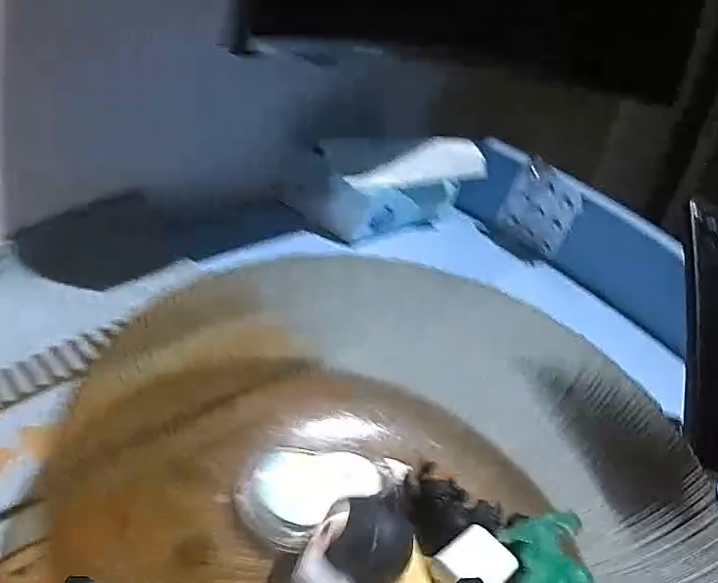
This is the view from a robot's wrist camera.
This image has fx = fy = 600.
Estimate, in the real 3D scene, the distance from pixel (153, 315) to pixel (345, 378). In m, please.
Answer:
about 0.129 meters
What's the camera's distance to pixel (449, 486)? In m, please.
Answer:
about 0.256 meters
Can you tell how far pixel (541, 549) is from the camera? In m, please.
Answer:
about 0.221 meters
distance camera pixel (345, 378)
In m, please.
Answer:
about 0.328 meters
how far away is pixel (311, 285) from the camera in this shot
In m, please.
Answer:
about 0.303 meters
Q: distance between pixel (449, 486) and pixel (541, 549)? In m, please.
Answer:
about 0.052 meters
What is the distance between the camera and pixel (153, 315)? In m, please.
Answer:
about 0.231 meters
